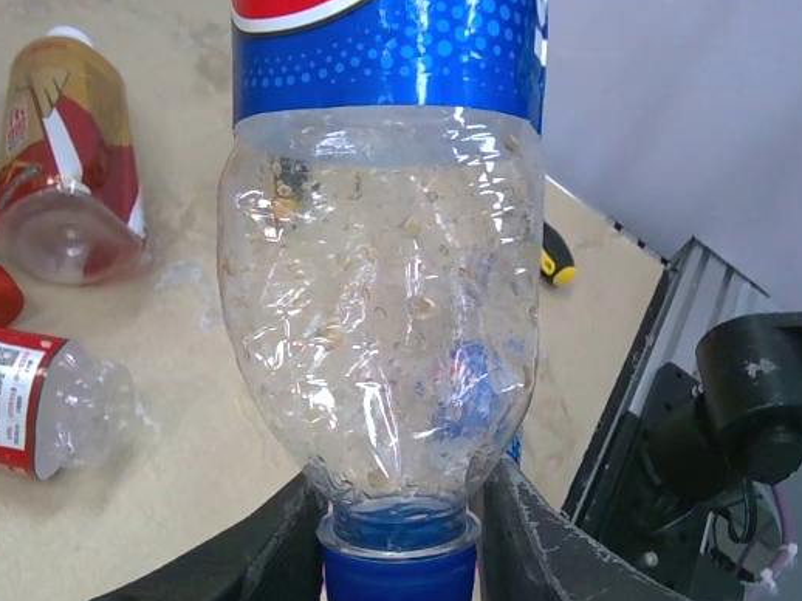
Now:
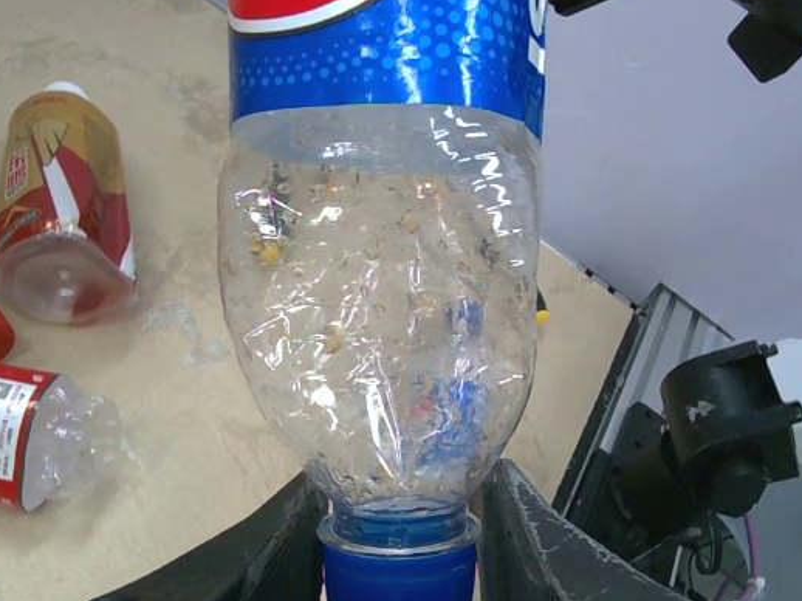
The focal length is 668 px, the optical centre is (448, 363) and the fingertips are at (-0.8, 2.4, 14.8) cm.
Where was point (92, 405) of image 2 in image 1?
[103, 371]
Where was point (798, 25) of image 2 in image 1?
out of view
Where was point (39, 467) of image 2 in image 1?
[52, 434]
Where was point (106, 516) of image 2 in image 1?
[122, 484]
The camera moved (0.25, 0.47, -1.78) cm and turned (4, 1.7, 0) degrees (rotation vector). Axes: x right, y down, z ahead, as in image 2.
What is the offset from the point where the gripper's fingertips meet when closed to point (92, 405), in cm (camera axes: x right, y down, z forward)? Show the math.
Match in image 1: (103, 371)
Lens distortion: small
Without the rotation = (103, 371) rotated by (-4, -1.7, 0) degrees = (76, 418)
Disparity in x = 76 − 92 = -16 px
Pixels from centre = 76 − 448 = -372 px
Depth = (focal length × move right − pixels from centre × move ahead) / disparity = (668 × 0.25 − (-372) × (-1.78)) / (-16) = (167 − 662.16) / (-16) = -495.16 / (-16) = 30.9 cm
Right of the camera ≈ -16.7 cm
Down from the camera ≈ 1.9 cm
Offset = (right, down, depth) − fingertips = (-16.7, 1.9, 30.9) − (-0.8, 2.4, 14.8) = (-15.9, -0.5, 16.1) cm
Between the fingers? no
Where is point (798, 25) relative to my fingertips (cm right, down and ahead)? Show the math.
Match in image 1: out of view, so can't triangulate
Estimated depth ≈ 22.4 cm
Right of the camera ≈ 11.9 cm
Down from the camera ≈ -11.5 cm
Offset = (right, down, depth) − fingertips = (11.9, -11.5, 22.4) − (-0.8, 2.4, 14.8) = (12.7, -13.9, 7.6) cm
Between the fingers? no
